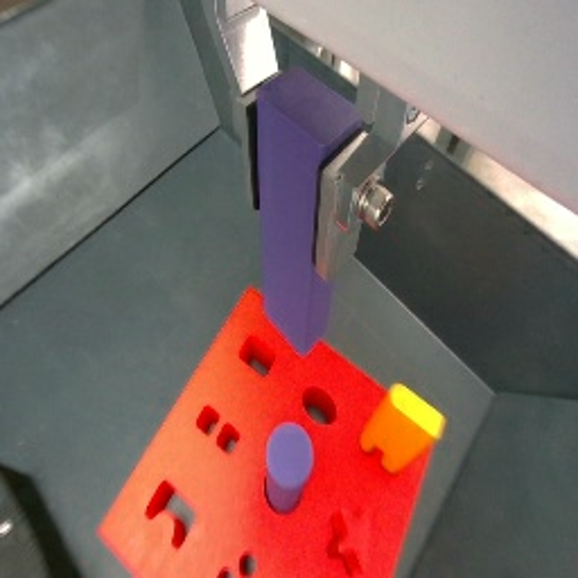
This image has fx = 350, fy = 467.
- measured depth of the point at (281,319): 20.0 centimetres
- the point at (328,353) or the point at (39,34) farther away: the point at (39,34)
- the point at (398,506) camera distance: 32.2 centimetres
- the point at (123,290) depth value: 45.9 centimetres
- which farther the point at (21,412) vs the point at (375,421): the point at (21,412)
